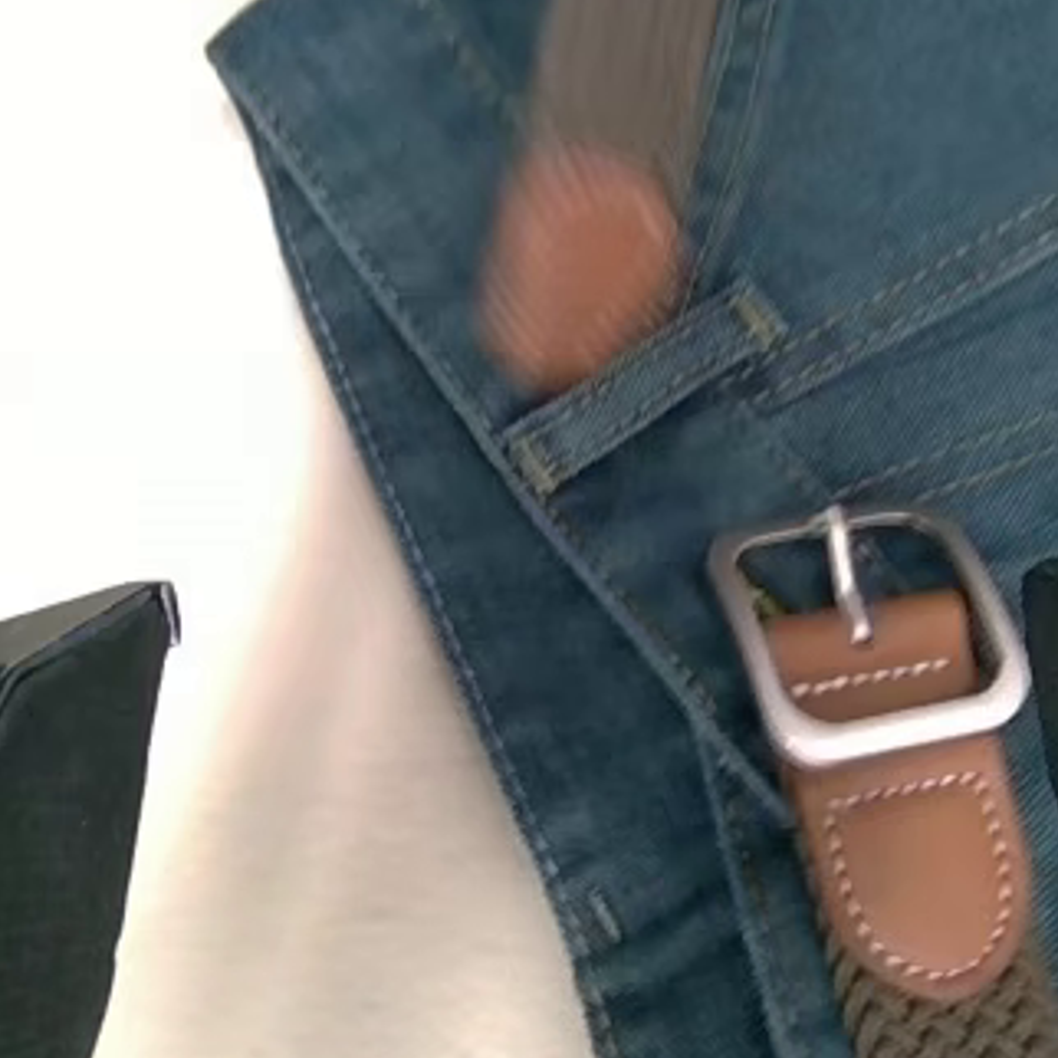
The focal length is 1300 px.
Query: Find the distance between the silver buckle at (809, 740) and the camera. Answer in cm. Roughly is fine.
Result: 17 cm from the camera.
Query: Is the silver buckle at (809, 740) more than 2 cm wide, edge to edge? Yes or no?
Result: Yes.
